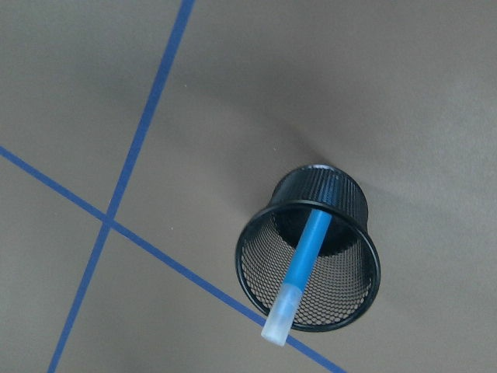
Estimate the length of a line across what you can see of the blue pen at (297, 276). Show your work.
Actual span ≈ 1.6 cm
Edge pixels: (287, 272), (308, 281)
Apparent span = sqrt((308 - 287)^2 + (281 - 272)^2) = 23 px
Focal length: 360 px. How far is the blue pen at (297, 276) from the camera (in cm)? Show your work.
Distance from the camera = focal length * actual span / apparent span = 360 * 1.6 / 23 = 25.0 cm
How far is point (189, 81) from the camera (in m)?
0.31
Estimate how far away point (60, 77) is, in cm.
34.7
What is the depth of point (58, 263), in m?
0.42
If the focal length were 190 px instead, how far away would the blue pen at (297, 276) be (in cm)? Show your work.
Distance from the camera = focal length * actual span / apparent span = 190 * 1.6 / 23 = 13.2 cm
